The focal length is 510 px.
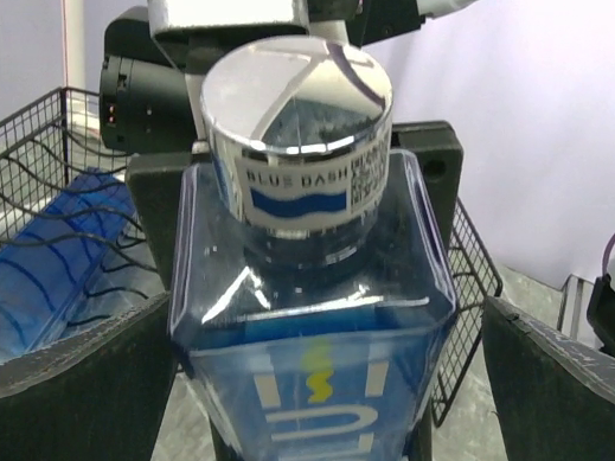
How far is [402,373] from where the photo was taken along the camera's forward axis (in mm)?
114

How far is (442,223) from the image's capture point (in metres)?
0.176

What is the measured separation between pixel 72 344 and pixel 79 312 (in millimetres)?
359

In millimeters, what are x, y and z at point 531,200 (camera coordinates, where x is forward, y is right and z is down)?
(698, 317, -42)

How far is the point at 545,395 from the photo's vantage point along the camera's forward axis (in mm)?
95

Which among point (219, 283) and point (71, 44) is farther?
point (71, 44)

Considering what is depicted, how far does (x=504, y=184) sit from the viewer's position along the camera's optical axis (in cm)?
70.8

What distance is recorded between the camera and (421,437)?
0.170 metres

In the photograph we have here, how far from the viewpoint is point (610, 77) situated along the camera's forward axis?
60.1cm

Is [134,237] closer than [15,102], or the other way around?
[134,237]

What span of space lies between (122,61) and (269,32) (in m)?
0.131

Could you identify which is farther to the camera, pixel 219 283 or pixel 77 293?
pixel 77 293

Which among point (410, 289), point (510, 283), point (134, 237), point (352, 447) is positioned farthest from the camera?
point (510, 283)

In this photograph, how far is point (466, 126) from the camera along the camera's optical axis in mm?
709

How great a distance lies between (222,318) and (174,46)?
0.271 ft

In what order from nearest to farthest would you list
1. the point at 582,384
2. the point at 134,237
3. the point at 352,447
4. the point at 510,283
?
the point at 582,384
the point at 352,447
the point at 134,237
the point at 510,283

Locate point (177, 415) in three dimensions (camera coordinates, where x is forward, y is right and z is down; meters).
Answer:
(0.377, -0.094, 0.135)

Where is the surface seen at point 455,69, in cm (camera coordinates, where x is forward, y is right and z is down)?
(69.1, 20.4, -22.0)

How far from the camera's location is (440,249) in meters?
0.108

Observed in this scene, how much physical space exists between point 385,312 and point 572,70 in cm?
64.7

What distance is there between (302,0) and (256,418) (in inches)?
4.21

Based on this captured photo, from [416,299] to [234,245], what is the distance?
0.128 feet

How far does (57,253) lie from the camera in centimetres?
41.5
